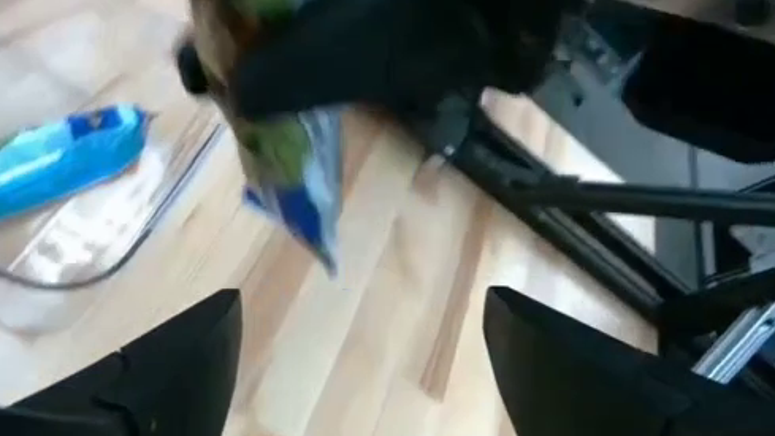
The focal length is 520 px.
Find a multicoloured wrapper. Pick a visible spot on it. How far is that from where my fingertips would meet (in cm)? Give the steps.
Where the fingertips would meet: pixel (368, 313), depth ≈ 11.0 cm
Multicoloured wrapper: pixel (61, 156), depth ≈ 28.0 cm
Forward = object depth − fingertip depth = 28.0 − 11.0 = 17.0 cm
Right of the fingertips ≈ -15.3 cm
Down from the fingertips ≈ -5.6 cm
Total distance = √(forward² + right² + down²) = √(17.0² + (-15.3)² + (-5.6)²) = 23.5 cm
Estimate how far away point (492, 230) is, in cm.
47.5
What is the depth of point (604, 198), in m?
0.450
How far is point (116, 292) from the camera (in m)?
0.292
